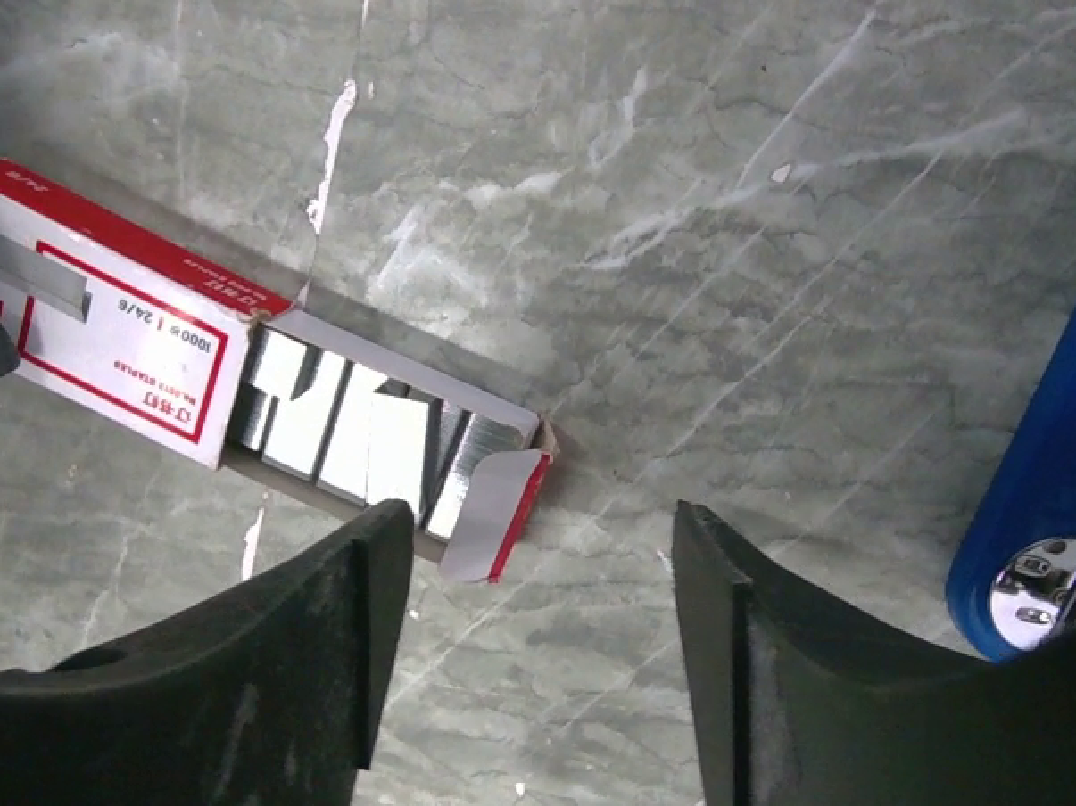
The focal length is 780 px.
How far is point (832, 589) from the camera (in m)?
0.17
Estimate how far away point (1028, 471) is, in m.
0.15
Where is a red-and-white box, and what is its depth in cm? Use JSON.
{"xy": [129, 316], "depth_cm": 15.5}
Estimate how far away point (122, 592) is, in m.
0.20
